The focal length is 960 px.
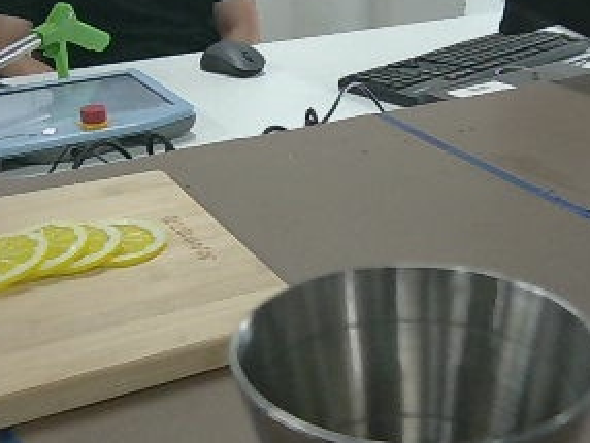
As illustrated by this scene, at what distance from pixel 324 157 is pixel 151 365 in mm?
333

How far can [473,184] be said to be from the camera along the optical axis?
69.6 centimetres

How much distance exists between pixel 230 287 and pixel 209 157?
0.257m

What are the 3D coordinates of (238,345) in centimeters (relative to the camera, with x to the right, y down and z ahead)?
(-1.0, 2.1, 16.6)

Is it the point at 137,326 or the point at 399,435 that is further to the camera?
the point at 137,326

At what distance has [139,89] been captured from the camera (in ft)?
3.917

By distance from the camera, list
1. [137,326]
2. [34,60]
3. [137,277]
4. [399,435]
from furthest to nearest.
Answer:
[34,60] → [137,277] → [137,326] → [399,435]

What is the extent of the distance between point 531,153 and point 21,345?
0.443 m

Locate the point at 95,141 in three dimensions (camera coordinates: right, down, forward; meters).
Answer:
(-0.214, -0.087, 1.042)

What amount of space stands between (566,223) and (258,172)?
0.764 feet

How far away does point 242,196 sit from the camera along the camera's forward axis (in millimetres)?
682

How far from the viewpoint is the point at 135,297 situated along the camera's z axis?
1.668ft

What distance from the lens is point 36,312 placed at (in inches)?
19.55

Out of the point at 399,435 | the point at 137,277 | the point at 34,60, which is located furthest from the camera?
the point at 34,60

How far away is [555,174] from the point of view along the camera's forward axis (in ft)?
2.348

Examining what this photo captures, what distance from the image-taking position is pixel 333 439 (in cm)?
13.9

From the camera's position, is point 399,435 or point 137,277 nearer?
point 399,435

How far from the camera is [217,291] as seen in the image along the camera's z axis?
514 millimetres

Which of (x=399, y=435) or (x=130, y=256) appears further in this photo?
(x=130, y=256)

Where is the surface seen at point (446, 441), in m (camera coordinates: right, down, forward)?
(0.029, 0.042, 0.186)

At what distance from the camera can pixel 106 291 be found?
0.516 metres

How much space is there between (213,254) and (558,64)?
90.8cm

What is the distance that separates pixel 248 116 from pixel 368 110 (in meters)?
0.153
